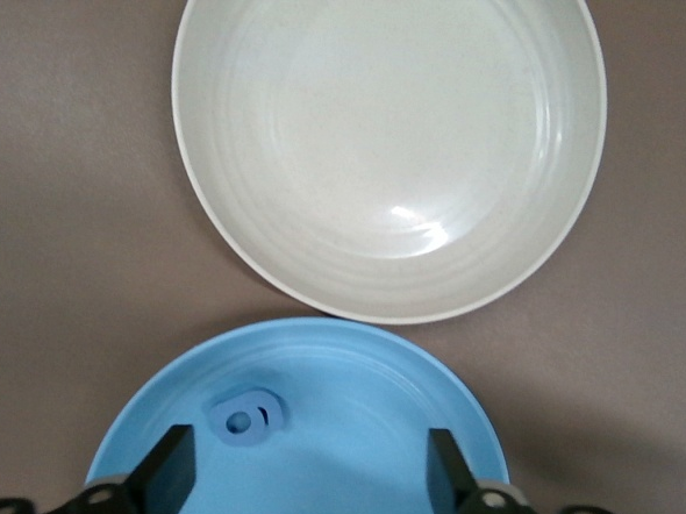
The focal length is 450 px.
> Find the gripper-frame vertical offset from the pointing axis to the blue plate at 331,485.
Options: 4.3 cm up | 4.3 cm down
4.3 cm down
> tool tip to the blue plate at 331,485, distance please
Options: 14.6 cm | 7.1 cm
7.1 cm
